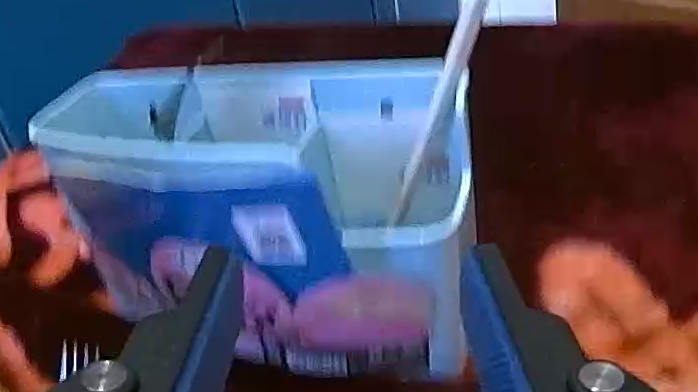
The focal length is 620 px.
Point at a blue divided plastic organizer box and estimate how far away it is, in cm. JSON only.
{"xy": [276, 162], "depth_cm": 19.6}
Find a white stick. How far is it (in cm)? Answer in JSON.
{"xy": [465, 36], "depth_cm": 22.3}
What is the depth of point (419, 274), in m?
0.213
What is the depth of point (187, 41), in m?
0.577
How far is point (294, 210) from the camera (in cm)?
18.9
